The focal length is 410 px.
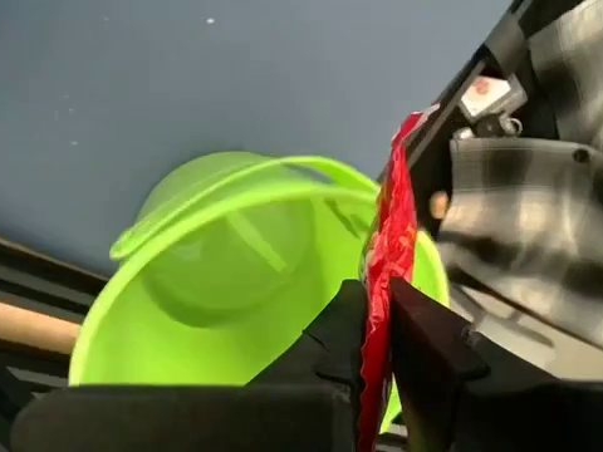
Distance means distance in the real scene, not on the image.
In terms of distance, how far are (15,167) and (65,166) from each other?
2.1cm

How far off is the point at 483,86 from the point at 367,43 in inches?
3.75

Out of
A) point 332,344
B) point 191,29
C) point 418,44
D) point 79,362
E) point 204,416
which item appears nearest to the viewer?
point 204,416

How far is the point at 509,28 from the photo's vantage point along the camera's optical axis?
256 millimetres

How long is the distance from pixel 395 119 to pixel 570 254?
179 mm

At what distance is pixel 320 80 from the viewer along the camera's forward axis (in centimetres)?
23.6

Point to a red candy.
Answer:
(387,251)

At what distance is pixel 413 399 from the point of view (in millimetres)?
74

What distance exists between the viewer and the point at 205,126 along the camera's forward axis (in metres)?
0.225

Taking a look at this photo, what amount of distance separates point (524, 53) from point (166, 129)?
0.243 metres

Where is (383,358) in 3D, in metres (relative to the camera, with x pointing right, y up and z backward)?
(0.017, -0.028, -0.084)

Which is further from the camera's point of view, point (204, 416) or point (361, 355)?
point (361, 355)

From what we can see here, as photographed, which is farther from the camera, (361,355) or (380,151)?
(380,151)

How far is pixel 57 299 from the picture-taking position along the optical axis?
0.722ft

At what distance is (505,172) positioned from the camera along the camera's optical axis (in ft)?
0.979

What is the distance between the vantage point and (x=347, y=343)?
2.68 inches

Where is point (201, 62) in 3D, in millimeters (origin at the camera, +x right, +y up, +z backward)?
(-50, 84, -212)

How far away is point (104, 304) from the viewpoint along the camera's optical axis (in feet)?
0.414
